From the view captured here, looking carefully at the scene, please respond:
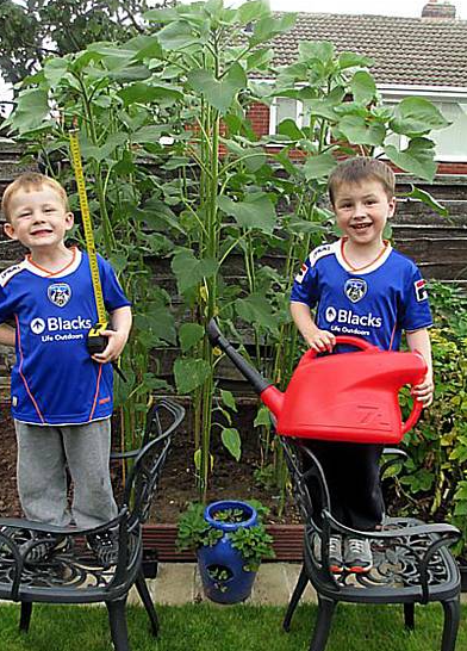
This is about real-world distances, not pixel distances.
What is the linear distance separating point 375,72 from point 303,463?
9.48m

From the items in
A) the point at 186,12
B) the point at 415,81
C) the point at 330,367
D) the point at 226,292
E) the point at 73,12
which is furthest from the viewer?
the point at 415,81

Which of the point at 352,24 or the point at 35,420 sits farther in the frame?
the point at 352,24

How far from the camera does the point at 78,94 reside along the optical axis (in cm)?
195

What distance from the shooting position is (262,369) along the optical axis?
2.69m

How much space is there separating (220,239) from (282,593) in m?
1.51

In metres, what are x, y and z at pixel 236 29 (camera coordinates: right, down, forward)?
(0.01, -0.87, 1.94)

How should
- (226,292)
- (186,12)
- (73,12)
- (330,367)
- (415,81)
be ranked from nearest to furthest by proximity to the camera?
(330,367) < (186,12) < (226,292) < (73,12) < (415,81)

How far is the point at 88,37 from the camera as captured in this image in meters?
4.79

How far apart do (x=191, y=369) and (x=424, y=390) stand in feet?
2.54

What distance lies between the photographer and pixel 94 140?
1926 millimetres

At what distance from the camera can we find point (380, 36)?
35.7 feet

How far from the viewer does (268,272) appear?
2349mm

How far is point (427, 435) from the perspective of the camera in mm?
2309

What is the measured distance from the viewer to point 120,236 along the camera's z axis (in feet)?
9.06

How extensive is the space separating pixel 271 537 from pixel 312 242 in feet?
3.44

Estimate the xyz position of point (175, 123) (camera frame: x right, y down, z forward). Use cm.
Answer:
(-19, -67, 220)

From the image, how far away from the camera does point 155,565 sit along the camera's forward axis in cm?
227

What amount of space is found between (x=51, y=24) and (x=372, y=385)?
4398 millimetres

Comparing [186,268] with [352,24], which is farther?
[352,24]

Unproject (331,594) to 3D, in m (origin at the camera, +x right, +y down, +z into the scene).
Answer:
(0.23, 0.63, 1.53)

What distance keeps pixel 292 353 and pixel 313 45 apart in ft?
3.36

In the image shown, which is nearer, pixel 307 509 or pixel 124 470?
pixel 307 509
